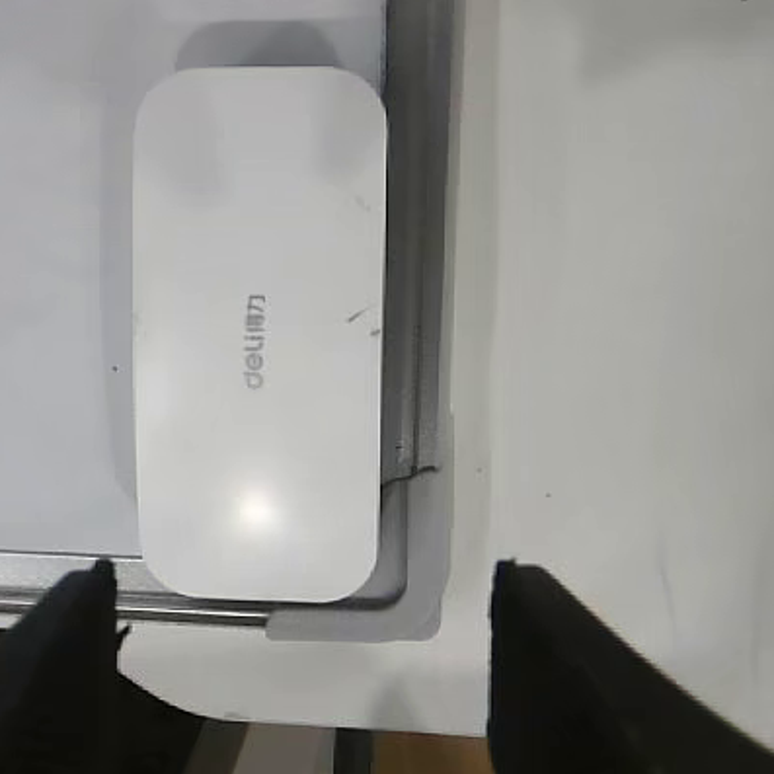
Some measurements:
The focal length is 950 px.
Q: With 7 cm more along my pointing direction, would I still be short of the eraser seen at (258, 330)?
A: Yes
